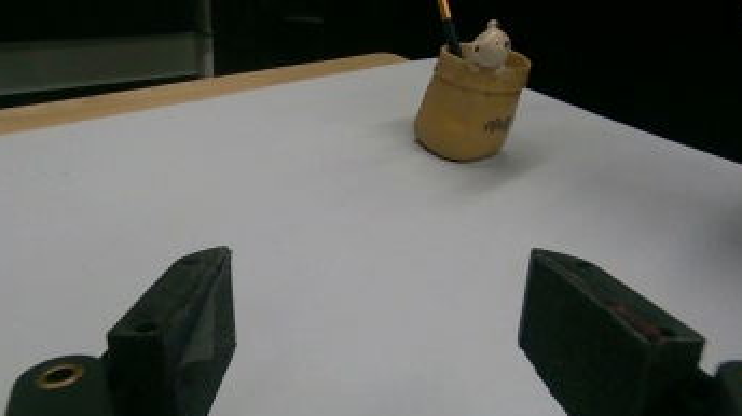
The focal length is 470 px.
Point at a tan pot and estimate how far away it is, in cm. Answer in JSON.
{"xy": [466, 113], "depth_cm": 36.4}
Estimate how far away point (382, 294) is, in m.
0.252
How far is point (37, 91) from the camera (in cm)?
142.6
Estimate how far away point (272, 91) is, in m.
0.480
